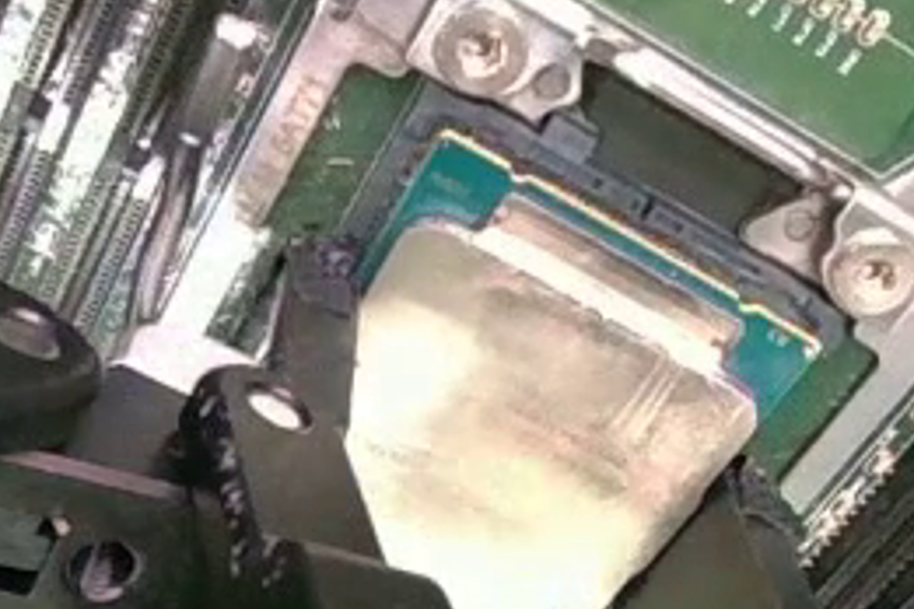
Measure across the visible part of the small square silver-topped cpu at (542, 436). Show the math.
True span ≈ 4.1 cm
Endpoints: (360, 327), (681, 520)
Span in pixels = √((681 − 360)² + (520 − 327)²) = 375 px
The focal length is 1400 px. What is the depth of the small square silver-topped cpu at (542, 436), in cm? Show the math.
Distance from the camera = focal length × true span / span in pixels = 1400 × 4.1 / 375 = 15.3 cm
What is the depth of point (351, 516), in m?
0.104
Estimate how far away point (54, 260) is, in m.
0.146
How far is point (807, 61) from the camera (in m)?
0.134
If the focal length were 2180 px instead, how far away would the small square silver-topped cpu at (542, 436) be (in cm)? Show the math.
Distance from the camera = focal length × true span / span in pixels = 2180 × 4.1 / 375 = 23.8 cm
